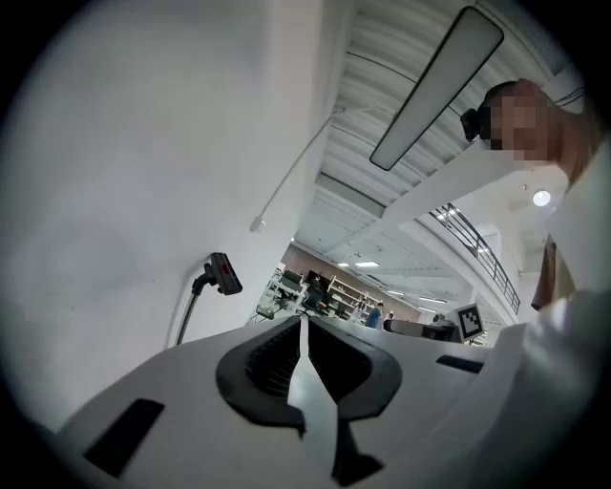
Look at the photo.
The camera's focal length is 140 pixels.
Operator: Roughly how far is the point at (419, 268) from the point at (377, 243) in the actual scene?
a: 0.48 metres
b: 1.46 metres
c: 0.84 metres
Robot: b
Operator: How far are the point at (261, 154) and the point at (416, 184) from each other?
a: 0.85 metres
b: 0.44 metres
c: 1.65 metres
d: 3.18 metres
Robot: c
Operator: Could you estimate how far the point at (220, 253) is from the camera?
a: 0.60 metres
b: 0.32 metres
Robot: a
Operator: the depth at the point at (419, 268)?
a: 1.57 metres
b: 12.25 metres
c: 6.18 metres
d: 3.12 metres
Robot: d
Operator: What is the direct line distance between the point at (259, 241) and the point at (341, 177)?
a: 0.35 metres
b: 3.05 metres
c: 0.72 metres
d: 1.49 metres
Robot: d
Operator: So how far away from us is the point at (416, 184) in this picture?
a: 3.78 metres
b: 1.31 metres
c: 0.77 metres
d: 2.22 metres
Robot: b
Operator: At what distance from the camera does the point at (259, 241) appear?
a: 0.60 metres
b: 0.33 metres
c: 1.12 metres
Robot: c
